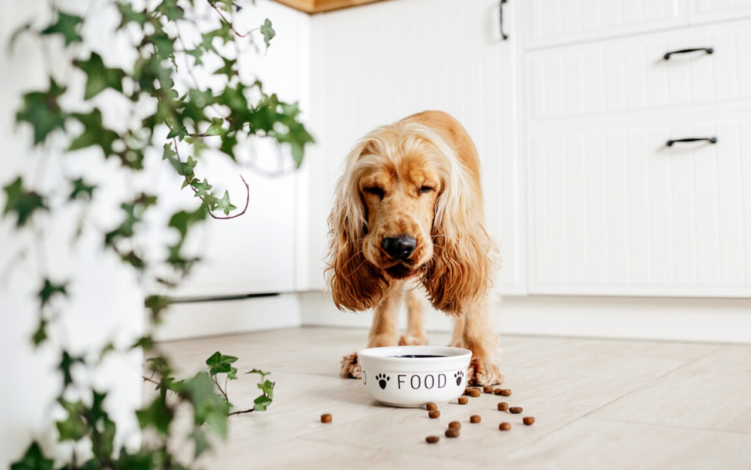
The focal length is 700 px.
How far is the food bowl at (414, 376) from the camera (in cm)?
135.5
